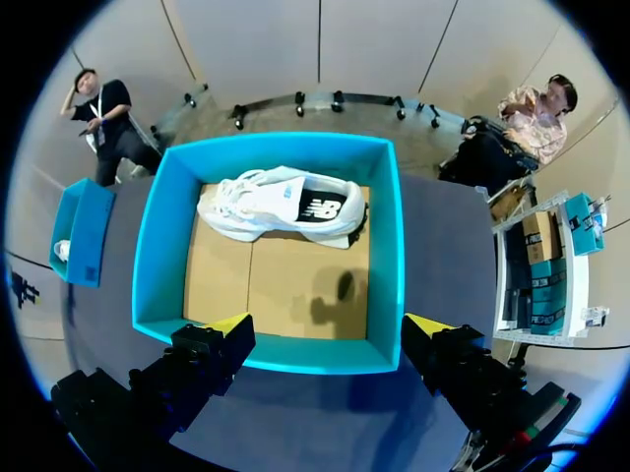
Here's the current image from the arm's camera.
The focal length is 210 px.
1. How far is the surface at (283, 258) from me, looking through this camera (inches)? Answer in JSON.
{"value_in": 14.0}
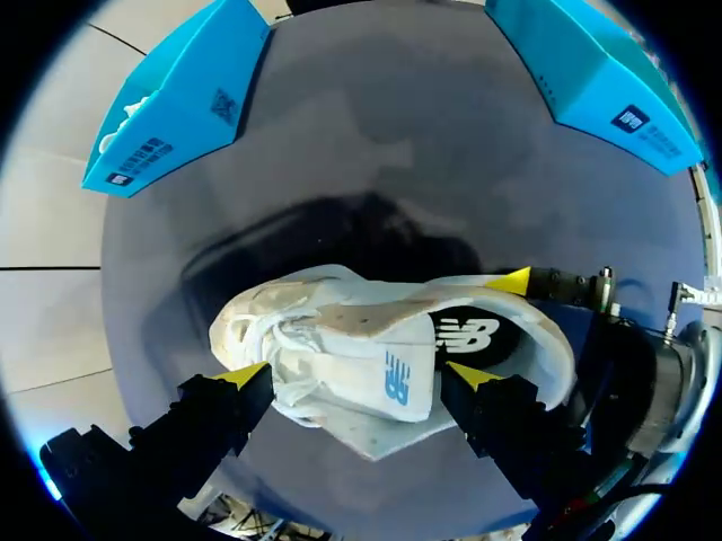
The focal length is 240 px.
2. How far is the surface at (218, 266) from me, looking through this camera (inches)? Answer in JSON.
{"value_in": 9.9}
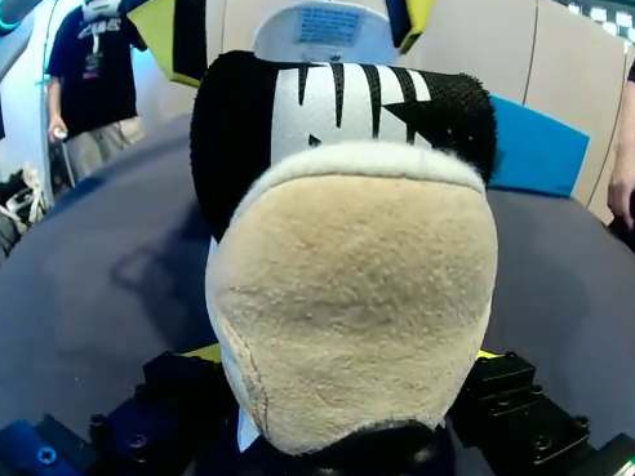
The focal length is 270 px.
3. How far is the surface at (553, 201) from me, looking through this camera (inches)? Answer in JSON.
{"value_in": 13.5}
